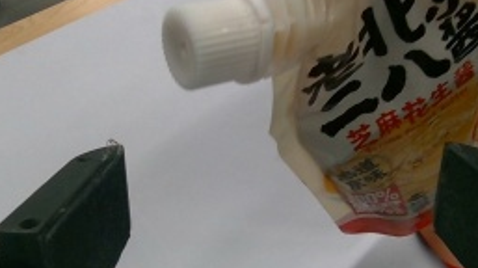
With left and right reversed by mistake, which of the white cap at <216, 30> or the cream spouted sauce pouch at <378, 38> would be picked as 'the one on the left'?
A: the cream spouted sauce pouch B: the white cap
A: the cream spouted sauce pouch
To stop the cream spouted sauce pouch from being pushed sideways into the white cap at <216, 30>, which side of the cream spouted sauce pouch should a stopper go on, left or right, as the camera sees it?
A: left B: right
A: left
